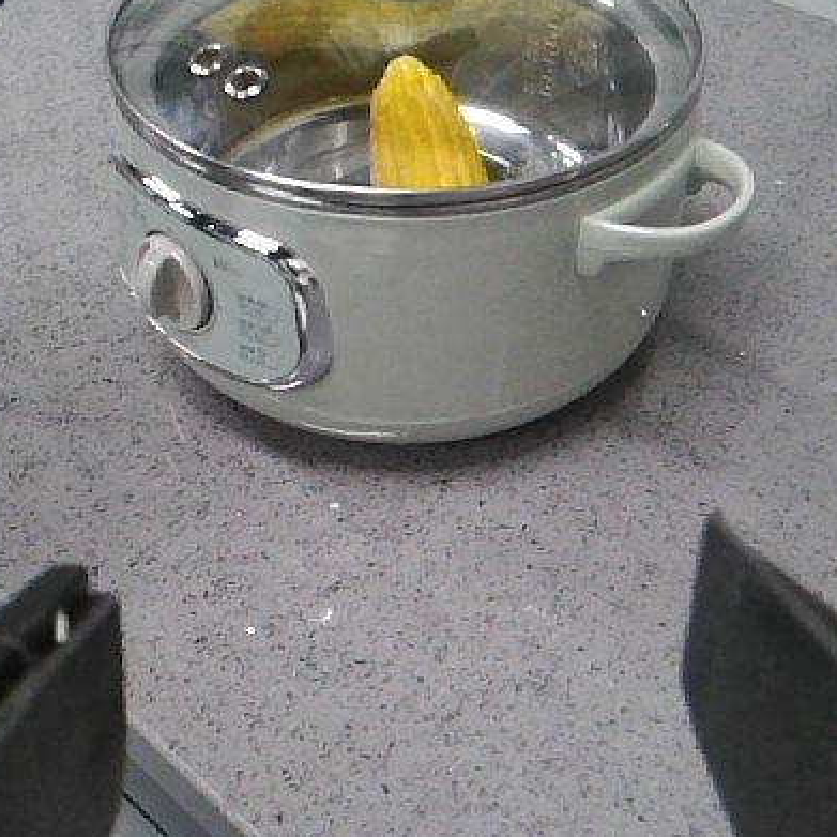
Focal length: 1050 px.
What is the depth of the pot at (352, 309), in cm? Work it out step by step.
True span: about 23.4 cm
Opposite edges: (116, 205), (737, 158)
Span in the image = sqrt((737 - 116)^2 + (205 - 158)^2) = 623 px
Distance = focal length * true span / span in the image = 1050 * 23.4 / 623 = 39.4 cm
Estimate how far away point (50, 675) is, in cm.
9.5
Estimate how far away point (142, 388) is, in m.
0.475
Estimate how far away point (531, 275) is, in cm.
36.9
